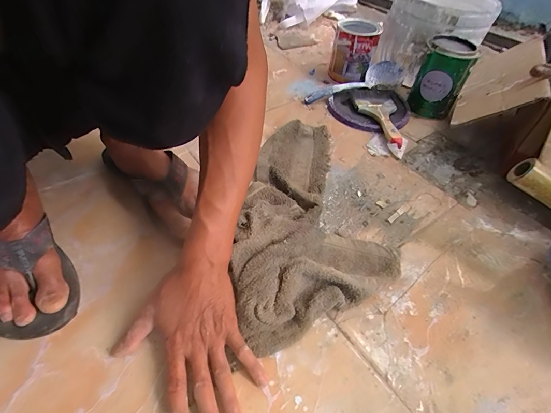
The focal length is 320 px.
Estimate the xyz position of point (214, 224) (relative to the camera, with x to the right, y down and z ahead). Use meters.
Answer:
(-0.068, 0.020, 0.353)

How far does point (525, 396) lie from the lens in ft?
1.163

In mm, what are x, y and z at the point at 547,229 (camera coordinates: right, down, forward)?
(448, 38, 525)

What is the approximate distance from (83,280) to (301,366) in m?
0.297

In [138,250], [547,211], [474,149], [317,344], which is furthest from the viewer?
[474,149]

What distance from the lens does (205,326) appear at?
35.2 centimetres

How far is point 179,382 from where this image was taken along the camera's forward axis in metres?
0.330

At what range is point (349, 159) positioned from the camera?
24.02 inches

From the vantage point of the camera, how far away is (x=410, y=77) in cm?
76.3

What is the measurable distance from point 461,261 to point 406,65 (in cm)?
50.5

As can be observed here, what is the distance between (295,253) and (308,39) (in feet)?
2.584

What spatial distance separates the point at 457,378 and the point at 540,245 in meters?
0.282

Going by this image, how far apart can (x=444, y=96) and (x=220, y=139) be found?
0.551 m

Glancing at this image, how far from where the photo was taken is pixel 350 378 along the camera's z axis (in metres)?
0.359

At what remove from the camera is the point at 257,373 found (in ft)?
1.138

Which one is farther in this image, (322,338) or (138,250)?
(138,250)

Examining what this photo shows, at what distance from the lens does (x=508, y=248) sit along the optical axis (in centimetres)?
49.5

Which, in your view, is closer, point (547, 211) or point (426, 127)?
point (547, 211)

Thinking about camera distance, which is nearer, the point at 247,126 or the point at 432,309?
the point at 247,126

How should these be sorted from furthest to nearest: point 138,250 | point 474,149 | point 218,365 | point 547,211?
1. point 474,149
2. point 547,211
3. point 138,250
4. point 218,365

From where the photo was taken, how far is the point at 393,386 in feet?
1.169

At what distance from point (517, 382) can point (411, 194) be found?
297 mm

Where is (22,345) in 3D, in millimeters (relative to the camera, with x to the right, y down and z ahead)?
(-285, 157, 358)
